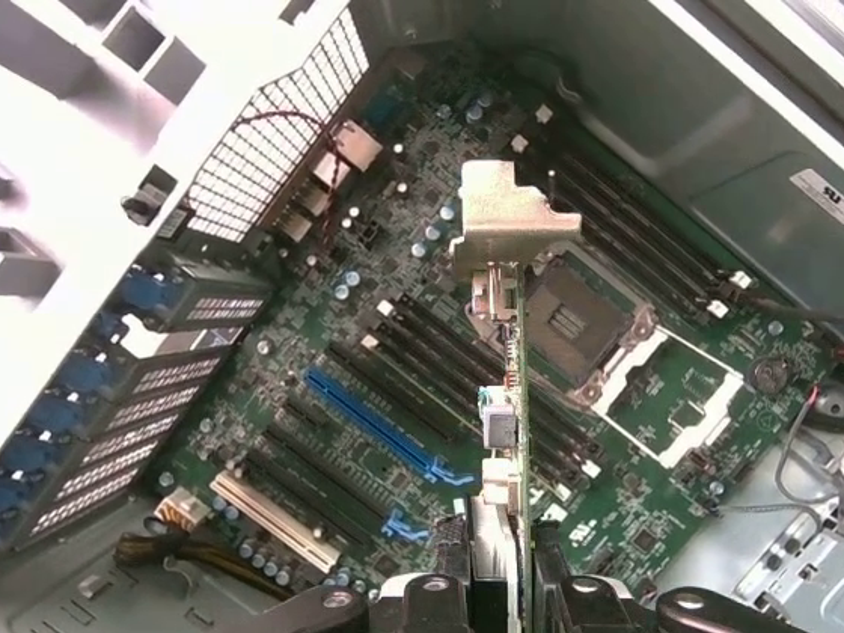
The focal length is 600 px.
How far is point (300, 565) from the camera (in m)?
0.36
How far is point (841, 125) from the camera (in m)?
0.19
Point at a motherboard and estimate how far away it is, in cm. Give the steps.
Location: (342, 428)
Edges: (275, 231), (681, 549)
Span in pixels = √((681 - 275)² + (549 - 231)²) = 516 px
Real span ≈ 30.3 cm
Distance from the camera = focal length × real span / span in pixels = 600 × 30.3 / 516 = 35.2 cm
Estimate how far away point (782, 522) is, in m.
0.37
